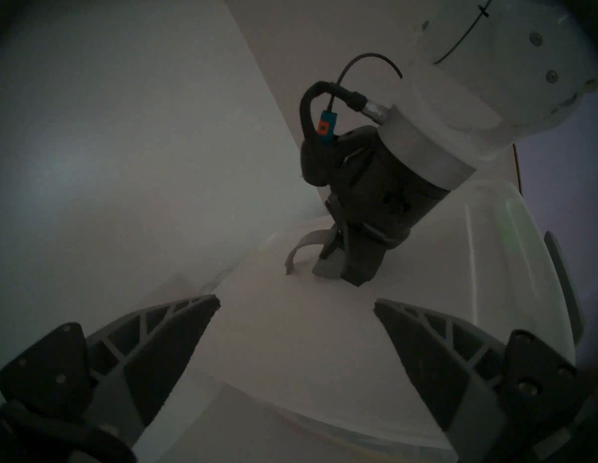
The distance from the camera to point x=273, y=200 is 63.3 centimeters.
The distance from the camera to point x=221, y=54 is 54.2 centimeters.
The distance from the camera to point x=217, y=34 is 53.5 centimeters.
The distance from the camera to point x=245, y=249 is 56.1 centimeters.
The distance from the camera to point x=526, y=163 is 41.9 centimeters.
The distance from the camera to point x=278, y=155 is 65.8 centimeters.
